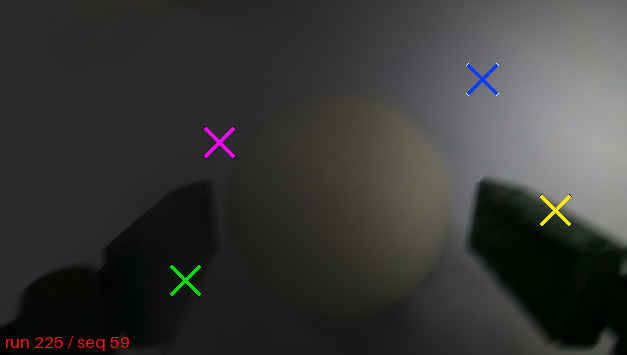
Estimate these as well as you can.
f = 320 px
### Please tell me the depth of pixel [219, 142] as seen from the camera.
13.5 cm

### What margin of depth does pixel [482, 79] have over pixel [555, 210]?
6.0 cm

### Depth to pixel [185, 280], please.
7.6 cm

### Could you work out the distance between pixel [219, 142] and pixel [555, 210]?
11.5 cm

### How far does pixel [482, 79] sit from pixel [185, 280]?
13.4 cm

